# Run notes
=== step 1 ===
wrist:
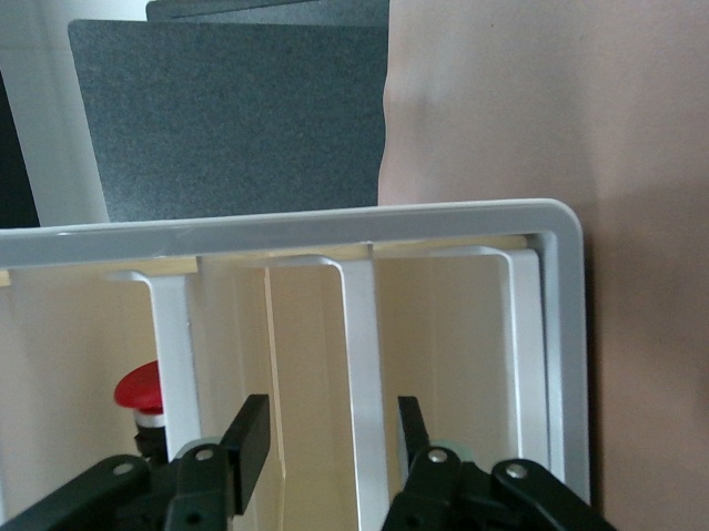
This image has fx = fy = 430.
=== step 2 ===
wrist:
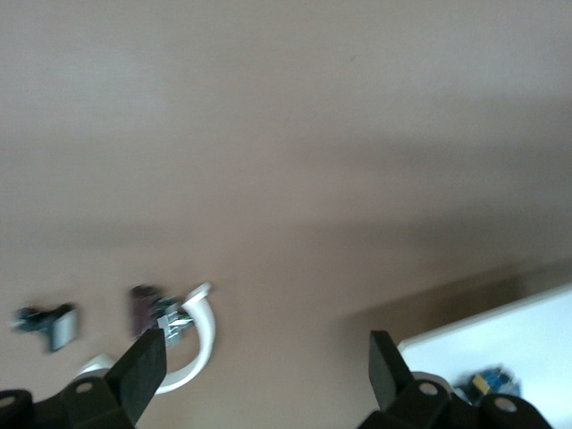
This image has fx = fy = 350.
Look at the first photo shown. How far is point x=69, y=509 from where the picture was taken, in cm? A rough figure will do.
9 centimetres
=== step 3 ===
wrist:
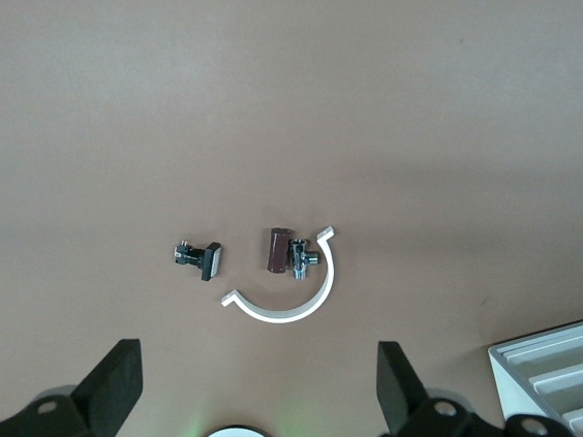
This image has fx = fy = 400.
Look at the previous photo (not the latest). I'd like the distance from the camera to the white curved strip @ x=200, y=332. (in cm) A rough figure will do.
44 centimetres
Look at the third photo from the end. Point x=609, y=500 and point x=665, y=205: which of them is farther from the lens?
point x=609, y=500
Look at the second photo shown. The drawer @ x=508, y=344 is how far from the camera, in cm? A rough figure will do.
38 centimetres
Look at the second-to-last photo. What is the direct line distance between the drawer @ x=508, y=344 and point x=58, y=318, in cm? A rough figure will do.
51 centimetres
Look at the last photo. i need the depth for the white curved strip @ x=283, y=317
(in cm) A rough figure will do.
61 centimetres
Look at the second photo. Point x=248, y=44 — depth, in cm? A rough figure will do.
35 centimetres
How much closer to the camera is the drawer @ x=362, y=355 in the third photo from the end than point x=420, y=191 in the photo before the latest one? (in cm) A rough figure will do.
25 centimetres
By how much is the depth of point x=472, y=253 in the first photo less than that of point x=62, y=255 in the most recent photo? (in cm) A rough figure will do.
43 centimetres
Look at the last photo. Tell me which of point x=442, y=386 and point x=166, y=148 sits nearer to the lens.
point x=166, y=148
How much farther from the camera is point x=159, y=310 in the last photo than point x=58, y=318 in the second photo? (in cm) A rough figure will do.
22 centimetres
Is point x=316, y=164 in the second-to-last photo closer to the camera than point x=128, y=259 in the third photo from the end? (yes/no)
no
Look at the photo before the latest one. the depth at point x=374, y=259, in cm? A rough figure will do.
43 centimetres
